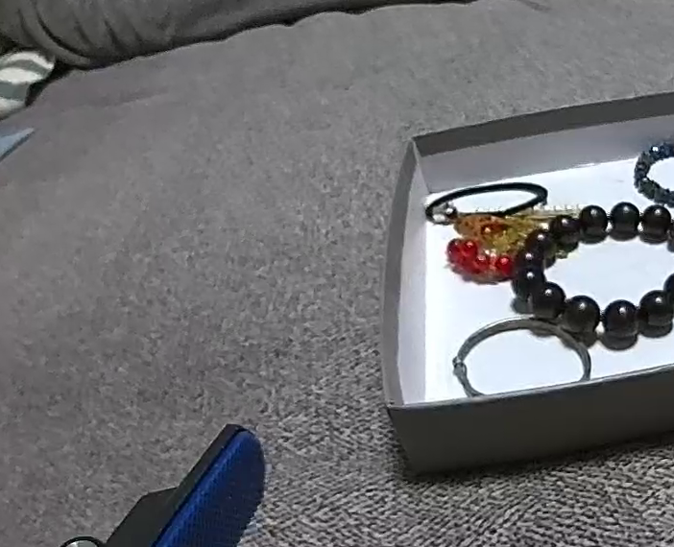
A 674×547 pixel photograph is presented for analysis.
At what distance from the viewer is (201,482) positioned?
0.097m

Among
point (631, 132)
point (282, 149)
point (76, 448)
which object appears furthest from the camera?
point (282, 149)

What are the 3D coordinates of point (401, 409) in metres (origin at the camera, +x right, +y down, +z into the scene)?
(0.017, 0.038, 0.163)

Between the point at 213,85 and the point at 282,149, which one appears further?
the point at 213,85

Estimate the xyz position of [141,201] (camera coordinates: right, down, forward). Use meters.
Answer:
(-0.147, -0.051, 0.421)

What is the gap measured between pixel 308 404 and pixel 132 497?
0.080 m

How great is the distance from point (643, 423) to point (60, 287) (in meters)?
0.340

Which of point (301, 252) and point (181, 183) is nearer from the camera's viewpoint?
point (301, 252)

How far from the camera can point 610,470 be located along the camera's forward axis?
6.21 inches

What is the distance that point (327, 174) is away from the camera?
1.206ft

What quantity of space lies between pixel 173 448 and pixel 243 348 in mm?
56

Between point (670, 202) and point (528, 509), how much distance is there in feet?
0.573

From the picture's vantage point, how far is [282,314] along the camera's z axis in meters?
0.270

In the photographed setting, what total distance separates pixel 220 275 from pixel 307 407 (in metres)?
0.114

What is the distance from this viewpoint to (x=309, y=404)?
0.222 metres

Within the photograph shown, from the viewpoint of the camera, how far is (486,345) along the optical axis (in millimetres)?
220

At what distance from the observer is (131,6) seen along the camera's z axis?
33.17 inches

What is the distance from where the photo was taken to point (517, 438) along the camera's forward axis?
0.164m

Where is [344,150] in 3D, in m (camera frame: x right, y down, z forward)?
(0.003, -0.081, 0.389)

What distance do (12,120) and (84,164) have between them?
15.96 inches

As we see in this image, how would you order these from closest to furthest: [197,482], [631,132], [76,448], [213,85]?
[197,482], [76,448], [631,132], [213,85]

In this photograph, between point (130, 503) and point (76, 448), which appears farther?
point (76, 448)

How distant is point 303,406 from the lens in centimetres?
22.2
